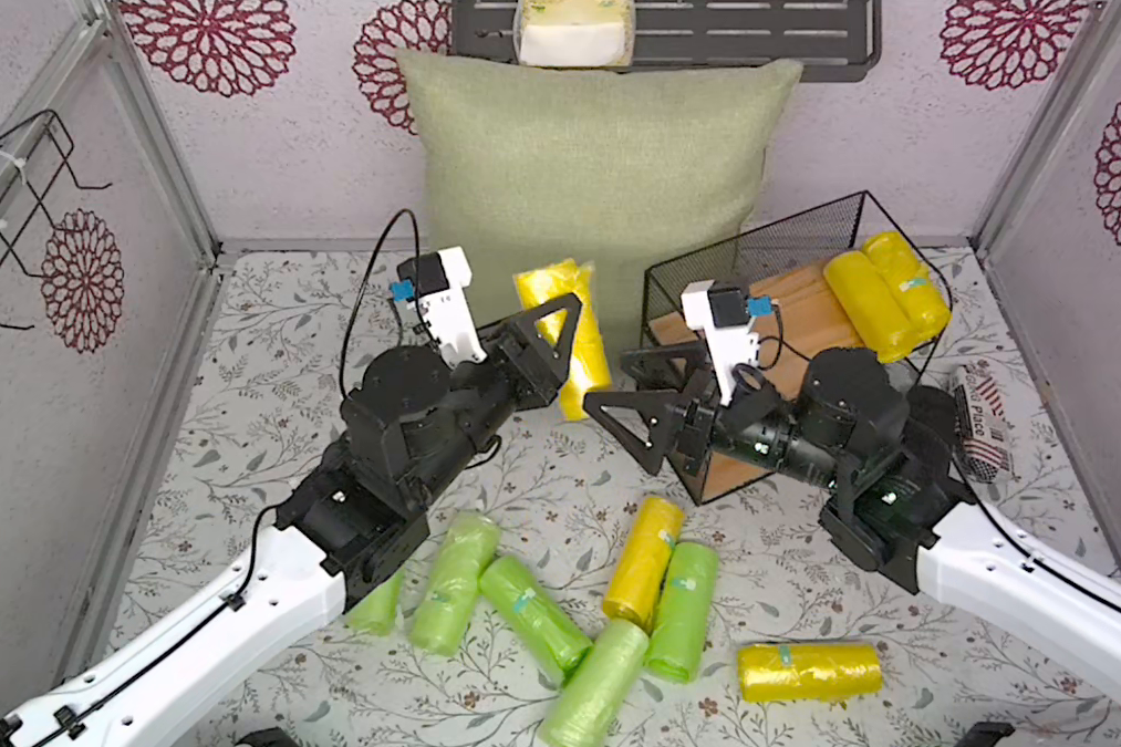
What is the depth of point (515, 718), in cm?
82.1
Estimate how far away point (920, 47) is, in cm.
104.1
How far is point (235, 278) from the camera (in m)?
1.206
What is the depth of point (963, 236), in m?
1.276
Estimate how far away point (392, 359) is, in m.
0.544
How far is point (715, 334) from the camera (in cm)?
61.7
